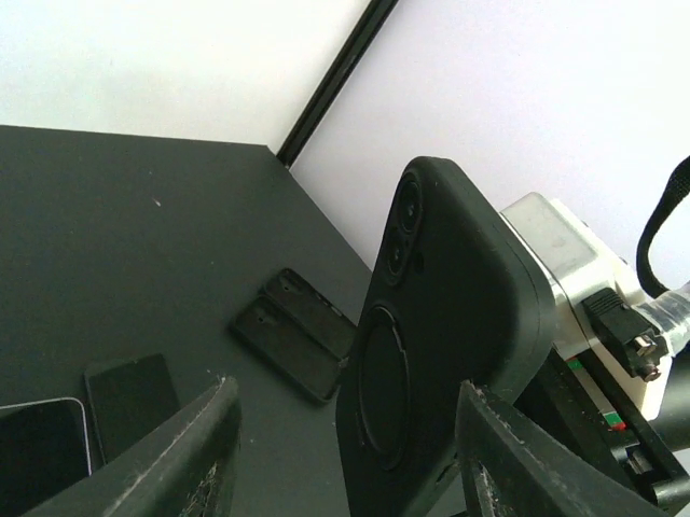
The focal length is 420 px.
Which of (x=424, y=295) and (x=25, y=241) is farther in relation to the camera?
(x=25, y=241)

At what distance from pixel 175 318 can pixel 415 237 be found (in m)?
0.40

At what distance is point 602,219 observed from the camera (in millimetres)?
589

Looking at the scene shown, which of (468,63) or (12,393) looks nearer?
(12,393)

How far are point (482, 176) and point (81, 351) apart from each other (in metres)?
0.58

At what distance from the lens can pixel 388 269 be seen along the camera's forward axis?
135 millimetres

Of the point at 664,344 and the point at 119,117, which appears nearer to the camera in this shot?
the point at 664,344

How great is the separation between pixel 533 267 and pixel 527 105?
613 millimetres

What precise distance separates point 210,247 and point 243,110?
28.7 cm

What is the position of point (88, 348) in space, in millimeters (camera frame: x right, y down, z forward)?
(-233, 79, 380)

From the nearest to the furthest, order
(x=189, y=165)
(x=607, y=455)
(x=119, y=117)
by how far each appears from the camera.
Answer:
(x=607, y=455)
(x=119, y=117)
(x=189, y=165)

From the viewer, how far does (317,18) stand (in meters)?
0.67

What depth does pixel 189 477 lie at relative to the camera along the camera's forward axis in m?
0.07

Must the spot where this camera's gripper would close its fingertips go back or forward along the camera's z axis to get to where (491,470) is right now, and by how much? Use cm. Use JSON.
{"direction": "back", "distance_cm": 2.3}

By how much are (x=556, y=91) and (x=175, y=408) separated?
2.047ft

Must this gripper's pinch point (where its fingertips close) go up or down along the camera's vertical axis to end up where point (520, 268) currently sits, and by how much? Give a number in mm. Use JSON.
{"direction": "up", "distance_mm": 31}

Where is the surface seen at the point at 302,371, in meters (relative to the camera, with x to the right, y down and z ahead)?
(-0.053, 0.131, 0.506)

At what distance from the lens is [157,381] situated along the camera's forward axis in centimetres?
39.1

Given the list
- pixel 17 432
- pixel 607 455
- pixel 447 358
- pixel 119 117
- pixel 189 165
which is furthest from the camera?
pixel 189 165

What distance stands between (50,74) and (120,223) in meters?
0.19

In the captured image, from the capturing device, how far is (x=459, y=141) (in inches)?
26.74

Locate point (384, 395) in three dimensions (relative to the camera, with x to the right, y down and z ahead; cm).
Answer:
(1.2, 4.4, 13.9)

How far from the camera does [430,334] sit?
0.370 feet

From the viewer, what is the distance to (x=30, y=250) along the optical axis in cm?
41.0

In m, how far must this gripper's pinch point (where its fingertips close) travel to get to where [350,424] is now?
0.08

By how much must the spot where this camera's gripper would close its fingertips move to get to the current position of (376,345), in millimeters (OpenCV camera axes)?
(10, -4, 50)

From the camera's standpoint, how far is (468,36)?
644 millimetres
